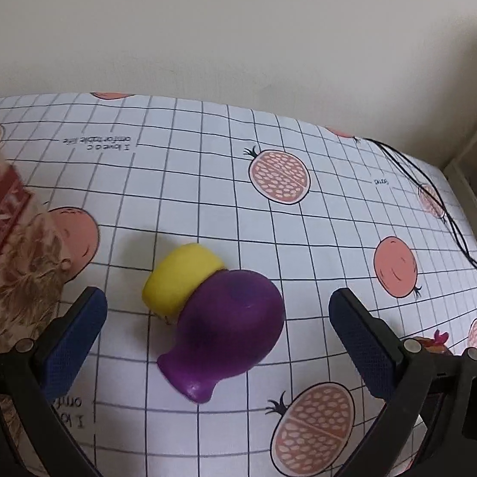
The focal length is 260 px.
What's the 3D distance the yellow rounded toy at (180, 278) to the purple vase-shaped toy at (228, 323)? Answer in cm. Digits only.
3.1

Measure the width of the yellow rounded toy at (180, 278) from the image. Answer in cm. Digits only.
2.1

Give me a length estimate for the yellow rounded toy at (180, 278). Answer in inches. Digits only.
1.7

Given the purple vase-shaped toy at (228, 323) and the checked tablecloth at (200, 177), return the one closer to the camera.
purple vase-shaped toy

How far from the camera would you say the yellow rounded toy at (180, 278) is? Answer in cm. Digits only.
11.9

